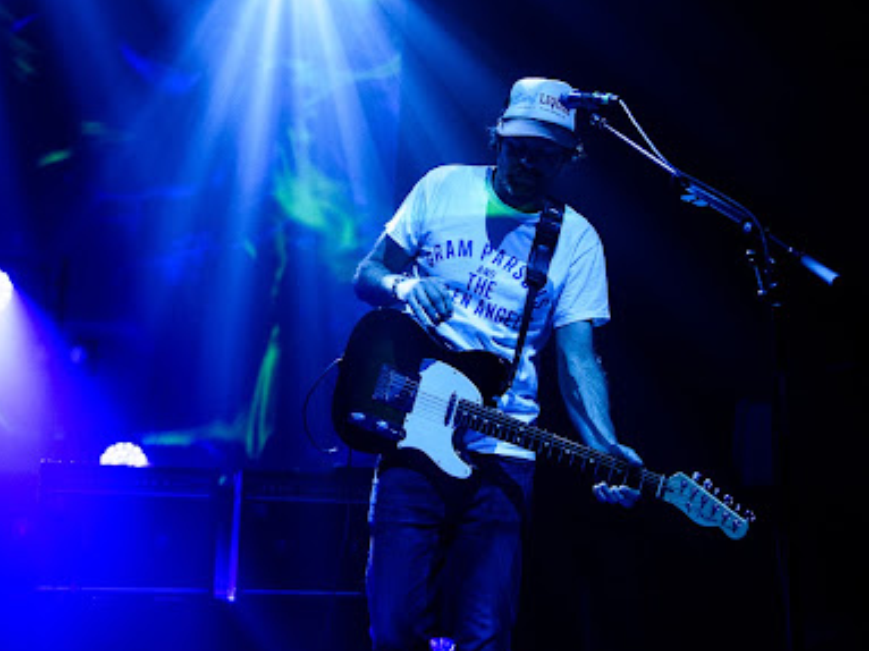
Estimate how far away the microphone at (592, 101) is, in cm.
354.3
